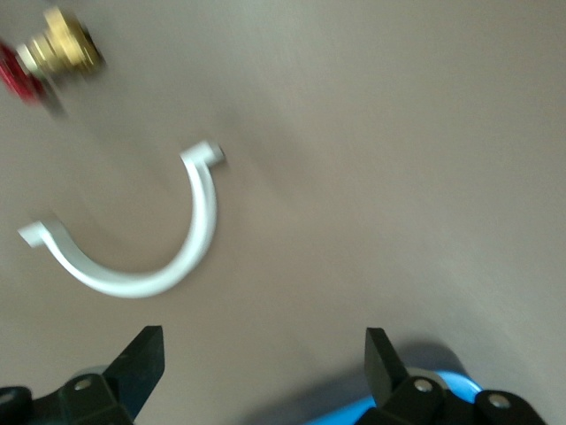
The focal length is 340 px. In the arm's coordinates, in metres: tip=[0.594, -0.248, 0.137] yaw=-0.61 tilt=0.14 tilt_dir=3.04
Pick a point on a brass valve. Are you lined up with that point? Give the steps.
Brass valve: at (65, 49)
Where the gripper would land: (293, 261)
Error right in the picture ~ -0.178 m
Error up in the picture ~ 0.181 m
Picture right, in the arm's axes = (cos(yaw), sin(yaw)) = (cos(-0.61), sin(-0.61)) = (0.820, -0.573)
Picture up, in the arm's axes = (-sin(yaw), cos(yaw)) = (0.573, 0.820)
Move = error right * picture right + error up * picture up = -0.178 * (0.820, -0.573) + 0.181 * (0.573, 0.820) = (-0.042, 0.250) m
New position = tip + move = (0.594, -0.248) + (-0.042, 0.250) = (0.552, 0.002) m
Distance to move = sqrt((-0.042)**2 + 0.250**2) = 0.254 m
Lined up (within 0.02 m)? 0.254 >= 0.02, so no
